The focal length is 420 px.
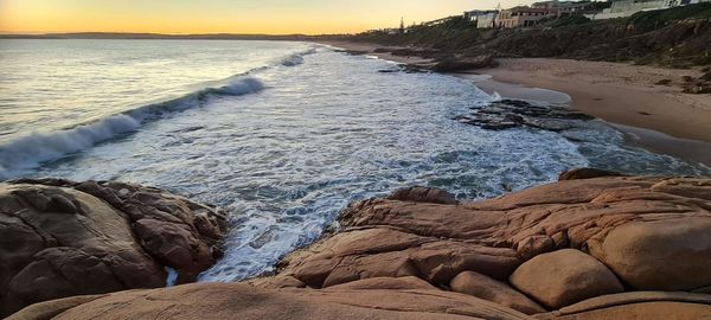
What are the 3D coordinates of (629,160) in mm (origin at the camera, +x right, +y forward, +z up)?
(6552, 9977, -14)

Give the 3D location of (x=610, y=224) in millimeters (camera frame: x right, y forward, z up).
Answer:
(2672, 4371, -676)

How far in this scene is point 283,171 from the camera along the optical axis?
9.77 m

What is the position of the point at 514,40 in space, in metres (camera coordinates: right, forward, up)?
(19.09, 50.03, 14.27)

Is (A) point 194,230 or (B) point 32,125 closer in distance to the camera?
(A) point 194,230

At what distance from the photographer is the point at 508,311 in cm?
314

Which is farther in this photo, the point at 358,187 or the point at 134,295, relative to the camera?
the point at 358,187

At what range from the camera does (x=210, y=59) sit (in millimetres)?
58250

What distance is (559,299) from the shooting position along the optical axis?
3.58m

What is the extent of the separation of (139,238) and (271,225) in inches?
80.2

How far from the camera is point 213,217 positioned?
6930 mm

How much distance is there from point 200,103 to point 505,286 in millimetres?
18796

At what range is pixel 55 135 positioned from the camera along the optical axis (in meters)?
11.8

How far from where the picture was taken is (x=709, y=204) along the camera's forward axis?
15.6 ft

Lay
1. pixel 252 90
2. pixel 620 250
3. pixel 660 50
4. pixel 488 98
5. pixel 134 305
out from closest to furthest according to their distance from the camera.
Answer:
pixel 134 305, pixel 620 250, pixel 488 98, pixel 252 90, pixel 660 50

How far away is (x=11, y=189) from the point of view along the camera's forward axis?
17.4 ft

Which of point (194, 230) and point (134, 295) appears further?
point (194, 230)

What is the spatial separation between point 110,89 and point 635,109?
26.1m

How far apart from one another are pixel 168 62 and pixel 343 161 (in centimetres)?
4895

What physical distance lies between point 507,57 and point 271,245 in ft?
137

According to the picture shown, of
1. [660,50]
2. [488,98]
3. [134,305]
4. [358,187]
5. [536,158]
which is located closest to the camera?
[134,305]

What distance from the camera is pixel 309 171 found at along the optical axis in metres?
9.73

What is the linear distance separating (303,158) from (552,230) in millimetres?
7143
